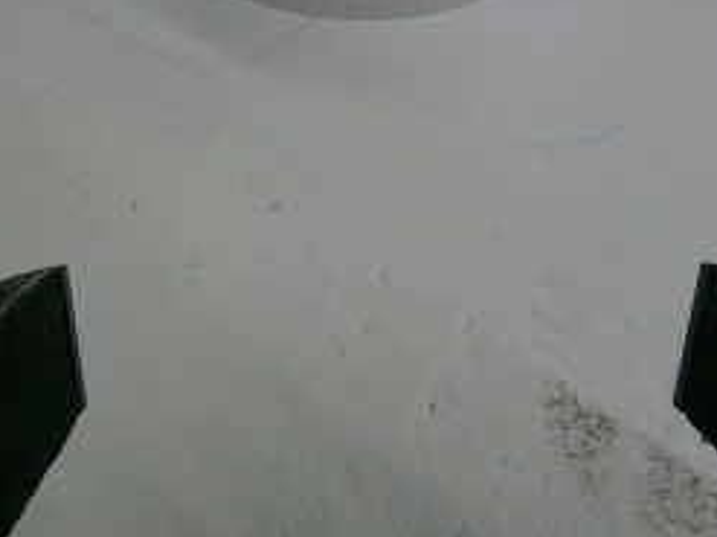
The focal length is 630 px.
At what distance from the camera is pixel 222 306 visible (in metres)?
0.175

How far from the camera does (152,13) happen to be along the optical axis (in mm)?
263

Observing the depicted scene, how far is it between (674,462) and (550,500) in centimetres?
3.4

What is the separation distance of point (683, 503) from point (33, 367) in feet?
0.473

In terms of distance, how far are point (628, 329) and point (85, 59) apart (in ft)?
0.711

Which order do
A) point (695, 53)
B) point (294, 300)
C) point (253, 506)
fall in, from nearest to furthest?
point (253, 506) < point (294, 300) < point (695, 53)

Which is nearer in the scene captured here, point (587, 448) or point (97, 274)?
point (587, 448)

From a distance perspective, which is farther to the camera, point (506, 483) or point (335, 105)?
point (335, 105)

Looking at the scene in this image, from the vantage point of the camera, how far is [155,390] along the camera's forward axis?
15.8cm

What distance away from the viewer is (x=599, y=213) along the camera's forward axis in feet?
0.680

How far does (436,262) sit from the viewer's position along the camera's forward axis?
19.0 cm

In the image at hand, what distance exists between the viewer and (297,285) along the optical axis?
0.181 meters

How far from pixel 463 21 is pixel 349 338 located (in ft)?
0.545

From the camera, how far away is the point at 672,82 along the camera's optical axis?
254 millimetres

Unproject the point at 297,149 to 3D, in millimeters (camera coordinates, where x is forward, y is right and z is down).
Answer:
(217, -21, -41)

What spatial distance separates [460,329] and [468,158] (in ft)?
0.230

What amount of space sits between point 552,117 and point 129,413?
7.00 inches

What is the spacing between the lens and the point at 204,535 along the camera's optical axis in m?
0.137

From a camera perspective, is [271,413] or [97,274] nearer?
[271,413]

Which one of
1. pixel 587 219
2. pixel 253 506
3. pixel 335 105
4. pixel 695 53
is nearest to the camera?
pixel 253 506

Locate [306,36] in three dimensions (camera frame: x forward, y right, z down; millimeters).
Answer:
(259, -22, -96)

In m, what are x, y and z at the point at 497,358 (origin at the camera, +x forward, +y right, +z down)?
(0.172, 0.037, 0.024)

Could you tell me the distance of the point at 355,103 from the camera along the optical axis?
234 millimetres
